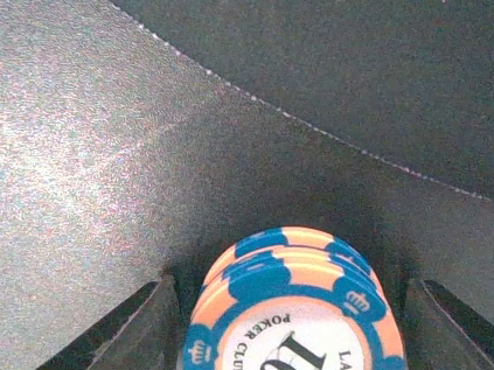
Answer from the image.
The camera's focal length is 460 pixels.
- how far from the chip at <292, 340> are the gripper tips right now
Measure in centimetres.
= 1.6
